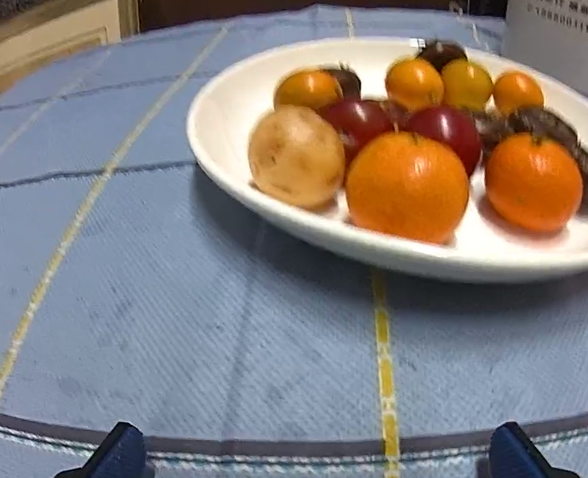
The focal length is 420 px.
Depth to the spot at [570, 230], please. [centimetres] 16.8 cm
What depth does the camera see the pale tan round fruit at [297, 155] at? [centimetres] 15.7 cm
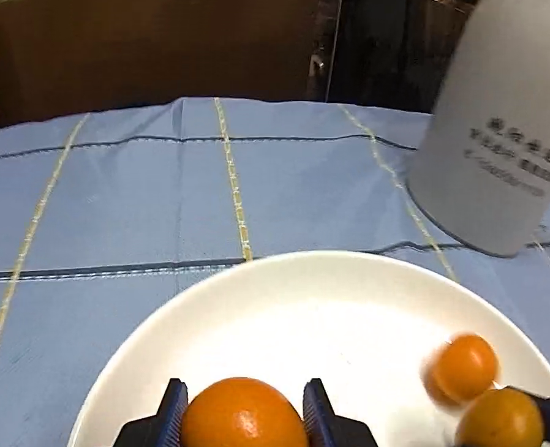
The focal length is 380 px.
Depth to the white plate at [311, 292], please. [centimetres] 19.8 cm
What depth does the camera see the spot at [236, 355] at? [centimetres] 17.1 cm
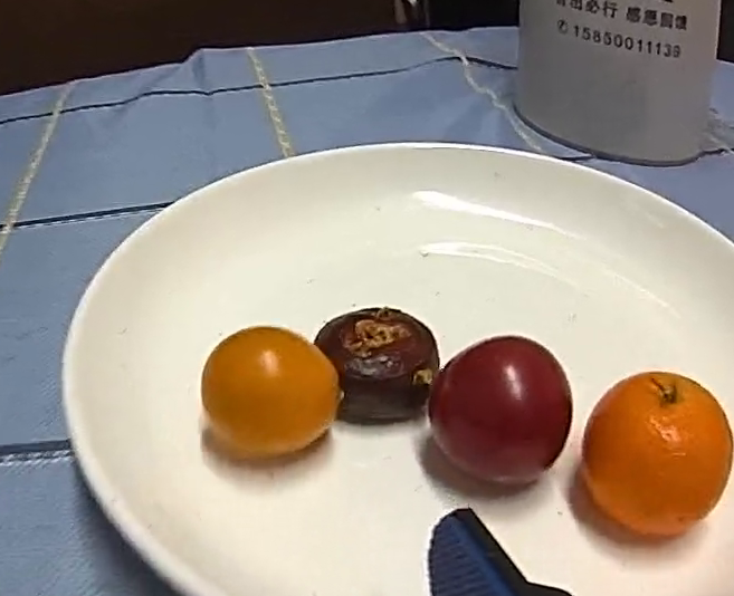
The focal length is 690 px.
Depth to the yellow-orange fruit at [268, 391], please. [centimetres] 18.1 cm
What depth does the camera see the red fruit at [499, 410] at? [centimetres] 17.6 cm
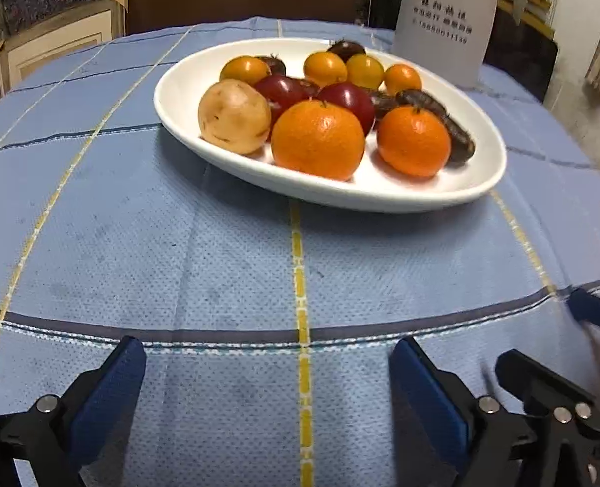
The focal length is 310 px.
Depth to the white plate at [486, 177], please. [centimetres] 15.1 cm
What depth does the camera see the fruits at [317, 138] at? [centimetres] 13.1 cm
